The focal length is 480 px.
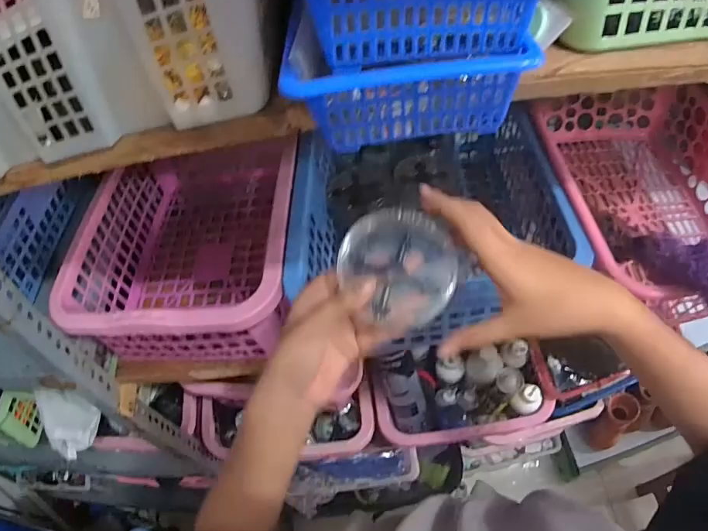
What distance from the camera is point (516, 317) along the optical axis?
31.1 cm

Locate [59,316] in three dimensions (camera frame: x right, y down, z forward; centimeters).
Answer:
(-34.3, 7.2, 47.3)

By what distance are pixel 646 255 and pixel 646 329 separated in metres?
0.176

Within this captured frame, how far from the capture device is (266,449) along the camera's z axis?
36.4 centimetres

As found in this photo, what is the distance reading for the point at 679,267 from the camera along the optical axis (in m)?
0.368

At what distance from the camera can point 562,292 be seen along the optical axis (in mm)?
301

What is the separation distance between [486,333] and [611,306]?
0.090 metres

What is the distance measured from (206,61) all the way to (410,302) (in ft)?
0.734

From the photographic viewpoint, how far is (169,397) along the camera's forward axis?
2.657 ft

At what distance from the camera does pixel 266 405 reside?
35.3 cm

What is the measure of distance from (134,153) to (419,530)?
364 mm

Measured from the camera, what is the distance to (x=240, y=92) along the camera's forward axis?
0.899 ft

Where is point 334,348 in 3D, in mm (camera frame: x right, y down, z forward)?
(-16, 67, 380)

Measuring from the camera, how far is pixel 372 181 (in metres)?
0.651

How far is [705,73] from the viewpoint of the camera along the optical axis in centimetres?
27.1

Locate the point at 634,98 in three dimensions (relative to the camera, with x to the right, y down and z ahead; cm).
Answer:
(47.9, -27.8, 67.2)

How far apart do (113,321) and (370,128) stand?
38.0cm
